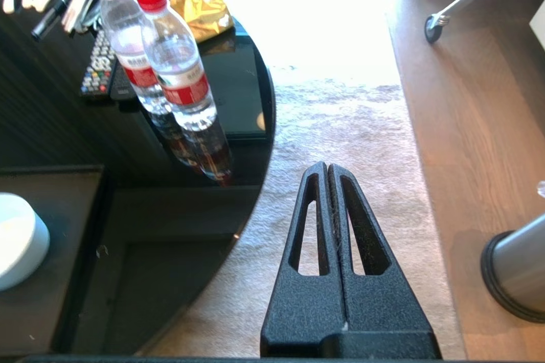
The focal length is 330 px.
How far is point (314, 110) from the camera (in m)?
1.117
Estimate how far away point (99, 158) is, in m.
0.500
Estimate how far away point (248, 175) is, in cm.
47.9
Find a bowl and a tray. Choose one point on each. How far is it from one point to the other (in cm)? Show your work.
Bowl: at (3, 243), depth ≈ 42.2 cm
Tray: at (35, 312), depth ≈ 37.8 cm
Difference in the image plane ≈ 10.5 cm
Depth difference = 42.2 - 37.8 = 4.4 cm
Straight-line distance = √(difference in the image plane² + depth difference²) = √(10.5² + 4.4²) = 11.4 cm
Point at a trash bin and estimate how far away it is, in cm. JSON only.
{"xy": [536, 270], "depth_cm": 72.5}
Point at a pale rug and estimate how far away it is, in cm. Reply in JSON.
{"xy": [341, 132], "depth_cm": 106.4}
